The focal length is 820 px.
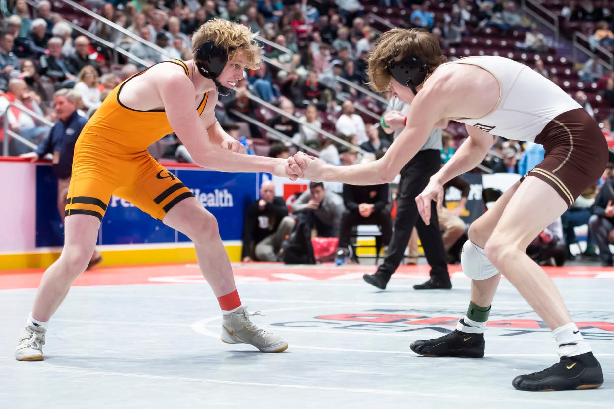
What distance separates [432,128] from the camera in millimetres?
3297

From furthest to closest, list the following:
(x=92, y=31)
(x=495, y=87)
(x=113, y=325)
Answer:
(x=92, y=31) > (x=113, y=325) > (x=495, y=87)

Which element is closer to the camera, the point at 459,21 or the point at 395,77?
the point at 395,77

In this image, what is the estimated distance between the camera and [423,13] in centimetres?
2152

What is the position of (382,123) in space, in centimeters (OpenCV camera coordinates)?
(57, -61, 618)

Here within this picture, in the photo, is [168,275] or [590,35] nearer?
[168,275]

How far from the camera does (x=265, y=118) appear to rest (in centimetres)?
1380

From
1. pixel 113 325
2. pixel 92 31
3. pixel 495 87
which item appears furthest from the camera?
pixel 92 31

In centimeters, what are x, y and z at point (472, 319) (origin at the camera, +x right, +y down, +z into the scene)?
(77, 54, 385)

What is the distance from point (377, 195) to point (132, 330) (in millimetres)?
6143

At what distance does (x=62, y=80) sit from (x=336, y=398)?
993 centimetres

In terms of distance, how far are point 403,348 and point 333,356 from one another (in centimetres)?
43

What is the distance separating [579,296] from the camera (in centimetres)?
655

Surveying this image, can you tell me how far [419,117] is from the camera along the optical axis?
129 inches

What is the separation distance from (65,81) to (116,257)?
2.97 m

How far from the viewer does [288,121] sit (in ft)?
44.9

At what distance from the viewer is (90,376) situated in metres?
3.34

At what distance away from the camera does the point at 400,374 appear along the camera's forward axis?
3359 millimetres

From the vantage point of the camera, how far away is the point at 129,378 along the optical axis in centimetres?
327

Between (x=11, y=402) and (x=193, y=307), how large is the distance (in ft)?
9.83

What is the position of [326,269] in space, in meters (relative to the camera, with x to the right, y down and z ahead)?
(0.23, 0.76, 9.59)

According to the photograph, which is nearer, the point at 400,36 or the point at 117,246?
the point at 400,36

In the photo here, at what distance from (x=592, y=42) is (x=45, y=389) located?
23.4 m
